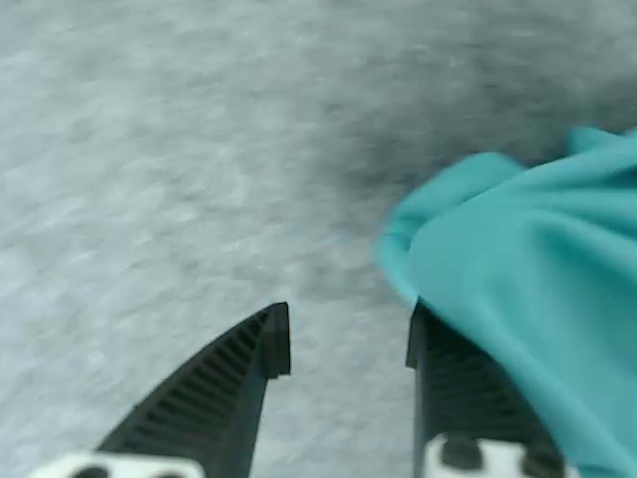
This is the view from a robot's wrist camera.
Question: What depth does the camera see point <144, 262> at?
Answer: Estimated at 18.2 centimeters.

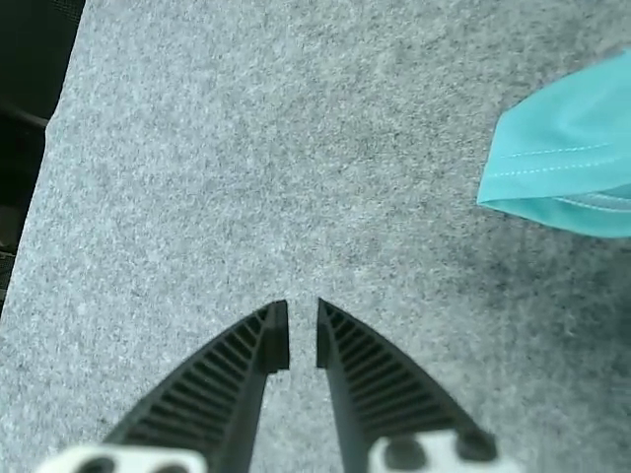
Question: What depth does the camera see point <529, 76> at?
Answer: Estimated at 18.3 centimeters.

